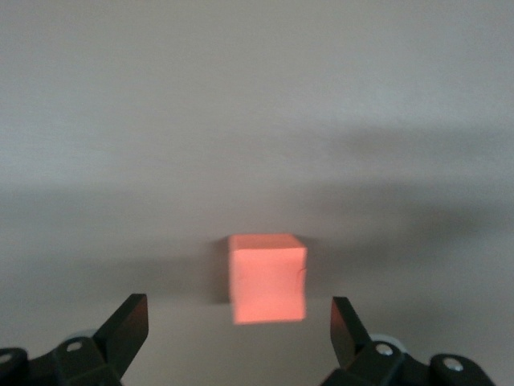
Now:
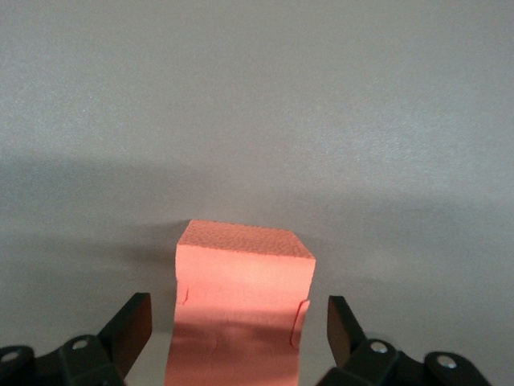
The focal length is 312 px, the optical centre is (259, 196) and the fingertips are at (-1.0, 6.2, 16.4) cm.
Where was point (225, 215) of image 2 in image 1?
[250, 228]
